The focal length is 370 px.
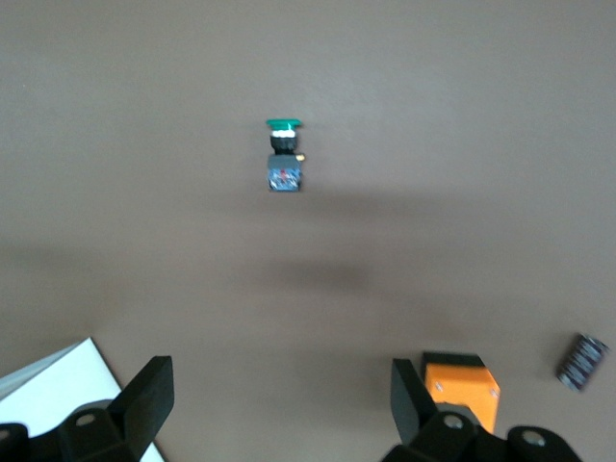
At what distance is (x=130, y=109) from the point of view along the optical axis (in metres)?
0.44

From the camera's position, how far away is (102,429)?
0.340 feet

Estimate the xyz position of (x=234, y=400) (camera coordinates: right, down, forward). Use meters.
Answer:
(-0.106, 0.236, 0.518)

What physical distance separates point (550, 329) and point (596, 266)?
0.09 meters

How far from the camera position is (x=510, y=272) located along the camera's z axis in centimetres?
43.7

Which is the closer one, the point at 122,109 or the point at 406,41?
the point at 406,41

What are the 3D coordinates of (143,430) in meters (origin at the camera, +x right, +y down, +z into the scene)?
(-0.056, 0.067, 0.124)

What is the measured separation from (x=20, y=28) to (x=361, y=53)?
1.303ft

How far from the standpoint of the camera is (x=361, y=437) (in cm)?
51.0

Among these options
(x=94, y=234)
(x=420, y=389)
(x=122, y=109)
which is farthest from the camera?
(x=94, y=234)

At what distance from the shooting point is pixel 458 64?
392mm

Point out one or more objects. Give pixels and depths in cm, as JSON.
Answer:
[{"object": "orange cube", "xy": [462, 384], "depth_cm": 40.8}]

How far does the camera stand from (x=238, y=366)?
1.657 feet

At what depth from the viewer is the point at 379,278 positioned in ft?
1.50

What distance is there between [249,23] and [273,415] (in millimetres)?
497

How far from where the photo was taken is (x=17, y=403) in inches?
15.67

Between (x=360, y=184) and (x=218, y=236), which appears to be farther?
(x=218, y=236)

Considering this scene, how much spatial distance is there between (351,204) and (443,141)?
0.404 ft
